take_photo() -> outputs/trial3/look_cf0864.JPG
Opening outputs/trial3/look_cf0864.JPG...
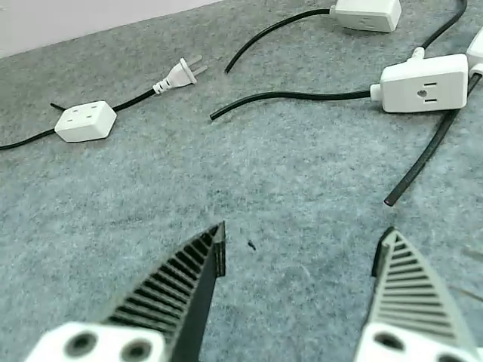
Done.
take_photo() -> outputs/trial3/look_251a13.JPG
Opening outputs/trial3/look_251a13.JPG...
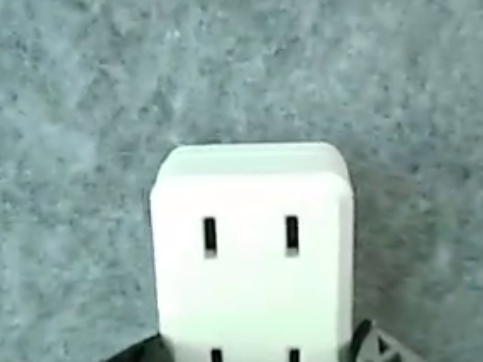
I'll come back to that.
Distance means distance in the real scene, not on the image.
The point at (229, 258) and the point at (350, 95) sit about 0.043 metres from each other.
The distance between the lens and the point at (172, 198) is 0.119 metres.
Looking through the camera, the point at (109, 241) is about 0.154 metres away.
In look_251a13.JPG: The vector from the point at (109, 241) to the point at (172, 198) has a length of 0.040 metres.
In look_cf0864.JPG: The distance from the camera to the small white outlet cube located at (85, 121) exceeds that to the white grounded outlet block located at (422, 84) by 0.079 metres.
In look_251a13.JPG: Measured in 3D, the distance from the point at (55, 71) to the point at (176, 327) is 0.055 metres.
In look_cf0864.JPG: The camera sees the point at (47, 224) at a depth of 0.247 metres.
